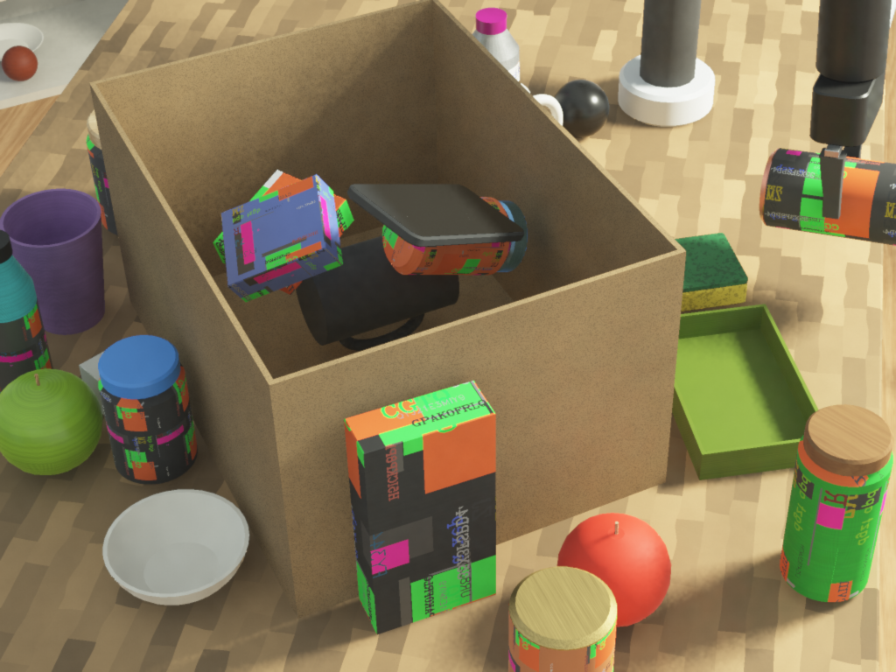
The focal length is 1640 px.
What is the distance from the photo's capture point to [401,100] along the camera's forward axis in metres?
1.430

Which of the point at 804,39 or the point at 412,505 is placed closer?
the point at 412,505

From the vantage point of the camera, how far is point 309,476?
107.6 centimetres

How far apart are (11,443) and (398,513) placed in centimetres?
33.2

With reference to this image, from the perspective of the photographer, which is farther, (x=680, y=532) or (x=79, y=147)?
(x=79, y=147)

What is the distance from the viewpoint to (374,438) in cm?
103.9

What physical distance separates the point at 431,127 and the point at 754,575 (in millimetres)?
514

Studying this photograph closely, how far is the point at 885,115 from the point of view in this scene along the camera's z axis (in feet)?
9.823

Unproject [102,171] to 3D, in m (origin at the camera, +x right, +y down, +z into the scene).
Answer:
(-0.306, -0.145, 1.455)

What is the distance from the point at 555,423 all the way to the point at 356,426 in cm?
17.0

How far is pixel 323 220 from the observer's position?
47.99 inches

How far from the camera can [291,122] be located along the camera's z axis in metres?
1.394

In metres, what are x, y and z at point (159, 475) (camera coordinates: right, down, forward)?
(-0.219, 0.106, 1.247)

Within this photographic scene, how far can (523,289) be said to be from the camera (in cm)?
138.8

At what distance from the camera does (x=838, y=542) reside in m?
1.109

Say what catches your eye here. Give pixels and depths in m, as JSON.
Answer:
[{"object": "mug", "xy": [370, 297], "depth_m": 1.288}]

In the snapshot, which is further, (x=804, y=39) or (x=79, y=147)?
(x=804, y=39)

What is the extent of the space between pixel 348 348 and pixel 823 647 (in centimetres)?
45.7
